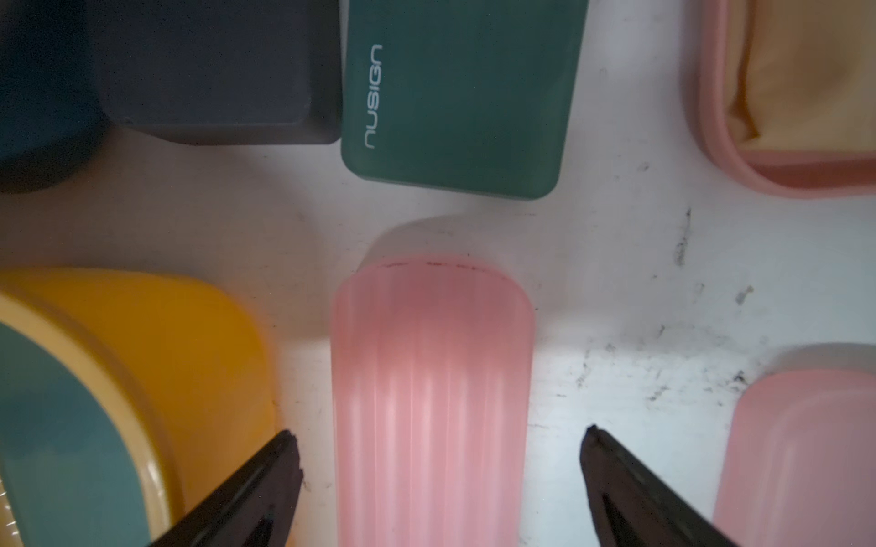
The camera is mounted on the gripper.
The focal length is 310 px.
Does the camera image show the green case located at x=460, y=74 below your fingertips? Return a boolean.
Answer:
False.
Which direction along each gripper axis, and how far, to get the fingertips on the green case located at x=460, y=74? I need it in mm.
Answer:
It's 5 millimeters right, 96 millimeters up and 43 millimeters forward.
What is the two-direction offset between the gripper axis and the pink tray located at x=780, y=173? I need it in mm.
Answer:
The alignment correction needed for the pink tray located at x=780, y=173 in the tool frame is 117 millimeters right and 68 millimeters up.
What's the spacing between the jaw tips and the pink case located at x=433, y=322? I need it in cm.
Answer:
3.8 centimeters away.
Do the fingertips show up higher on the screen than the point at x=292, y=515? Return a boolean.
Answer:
True.
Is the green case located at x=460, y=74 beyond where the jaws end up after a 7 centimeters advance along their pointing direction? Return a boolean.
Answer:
False
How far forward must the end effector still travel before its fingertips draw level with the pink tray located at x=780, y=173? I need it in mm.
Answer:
47 millimeters or so.
